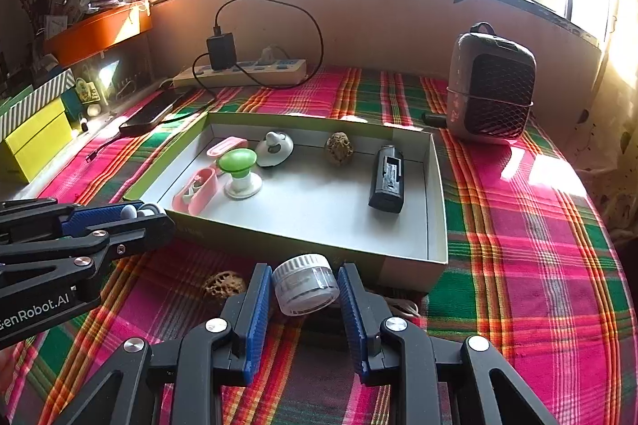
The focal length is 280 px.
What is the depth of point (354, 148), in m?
0.27
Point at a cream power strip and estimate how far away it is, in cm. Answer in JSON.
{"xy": [285, 72], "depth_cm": 41.6}
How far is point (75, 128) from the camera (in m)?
0.43
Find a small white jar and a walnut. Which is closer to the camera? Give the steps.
Small white jar: at (305, 283), depth ≈ 10.9 cm
Walnut: at (338, 149), depth ≈ 24.0 cm
Comparison: 10.9 < 24.0
Closer to the camera: small white jar
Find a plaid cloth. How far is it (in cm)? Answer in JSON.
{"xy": [533, 277], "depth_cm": 15.6}
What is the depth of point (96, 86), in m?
0.43
